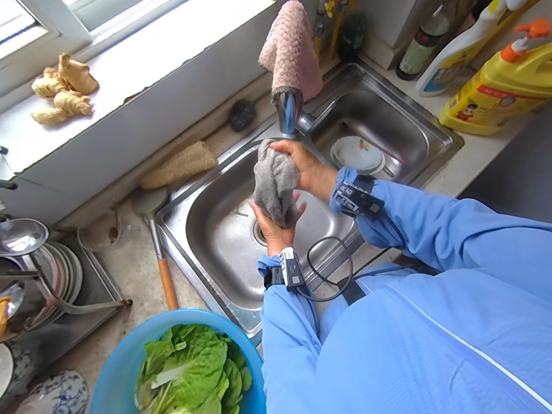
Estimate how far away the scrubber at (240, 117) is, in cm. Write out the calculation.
Endpoints: (242, 98), (242, 131)
True span ≈ 8.8 cm
Span in the image = 131 - 98 = 33 px
Focal length ≈ 230 px
Distance from the camera = focal length · true span / span in the image = 230 · 8.8 / 33 = 61.3 cm
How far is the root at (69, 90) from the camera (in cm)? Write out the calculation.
Endpoints: (60, 53), (60, 125)
True span ≈ 12.6 cm
Span in the image = 125 - 53 = 72 px
Distance from the camera = focal length · true span / span in the image = 230 · 12.6 / 72 = 40.2 cm
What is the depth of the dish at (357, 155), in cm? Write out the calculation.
Endpoints: (330, 148), (385, 163)
True span ≈ 18.6 cm
Span in the image = √((385 - 330)² + (163 - 148)²) = 57 px
Distance from the camera = focal length · true span / span in the image = 230 · 18.6 / 57 = 75.1 cm
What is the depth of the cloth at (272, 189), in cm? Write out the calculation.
Endpoints: (274, 141), (272, 220)
True span ≈ 15.6 cm
Span in the image = √((274 - 272)² + (220 - 141)²) = 79 px
Distance from the camera = focal length · true span / span in the image = 230 · 15.6 / 79 = 45.4 cm
